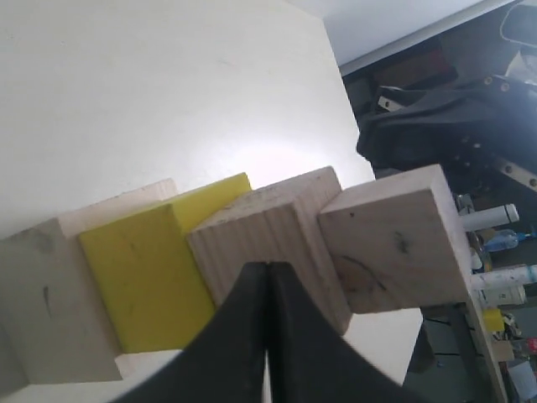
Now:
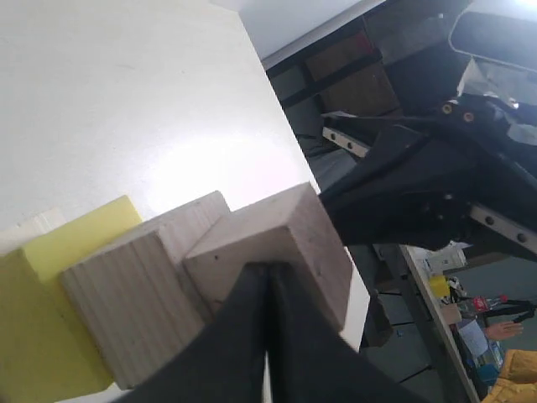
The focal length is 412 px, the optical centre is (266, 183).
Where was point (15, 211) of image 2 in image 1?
[124, 180]
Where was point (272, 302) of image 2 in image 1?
on the gripper
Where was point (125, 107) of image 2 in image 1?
[218, 98]
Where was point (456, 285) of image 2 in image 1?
[510, 322]
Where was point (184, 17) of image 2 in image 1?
[274, 19]
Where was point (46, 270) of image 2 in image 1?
[186, 226]
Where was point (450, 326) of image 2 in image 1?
[500, 363]
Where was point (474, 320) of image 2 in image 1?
[527, 361]
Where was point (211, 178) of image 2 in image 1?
[284, 175]
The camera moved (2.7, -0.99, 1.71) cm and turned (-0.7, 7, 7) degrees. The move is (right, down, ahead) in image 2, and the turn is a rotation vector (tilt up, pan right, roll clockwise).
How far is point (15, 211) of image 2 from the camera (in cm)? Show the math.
In image 1: (124, 180)
Lens distortion: small
Without the rotation = (124, 180) rotated by (0.7, -7, -7) degrees = (65, 196)
Shift in x = 65 − 15 = 50 px
Pixels from centre = 65 − 266 = -201 px
Depth = (focal length × move right − pixels from centre × move ahead) ÷ shift = (412 × 2.7 − (-201) × 1.71) ÷ 50 = (1112.4 − (-343.71)) ÷ 50 = 1456.11 ÷ 50 = 29.1 cm
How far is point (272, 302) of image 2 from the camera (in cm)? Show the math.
In image 1: it moves with the camera, so can't triangulate
Depth ≈ 9.7 cm
